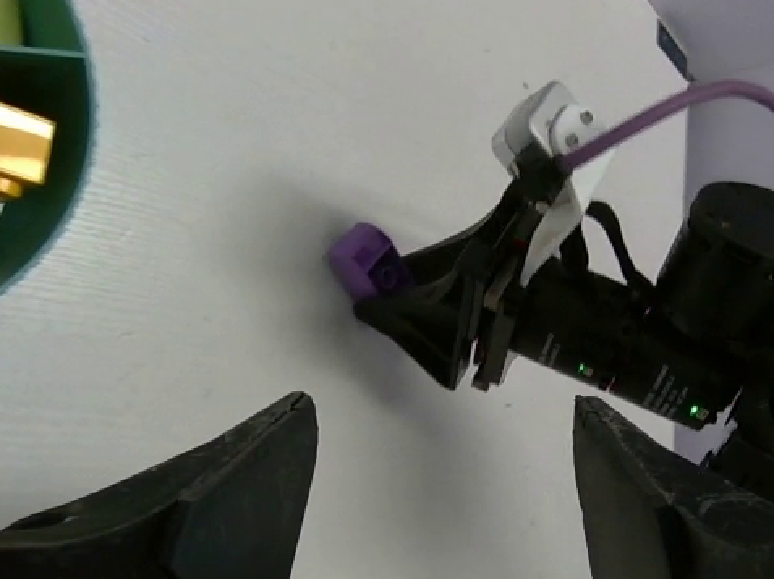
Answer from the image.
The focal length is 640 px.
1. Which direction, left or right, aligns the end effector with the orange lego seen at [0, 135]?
left
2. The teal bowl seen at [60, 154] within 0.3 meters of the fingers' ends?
yes
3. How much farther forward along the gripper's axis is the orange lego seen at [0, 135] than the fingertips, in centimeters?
approximately 7.0 centimeters
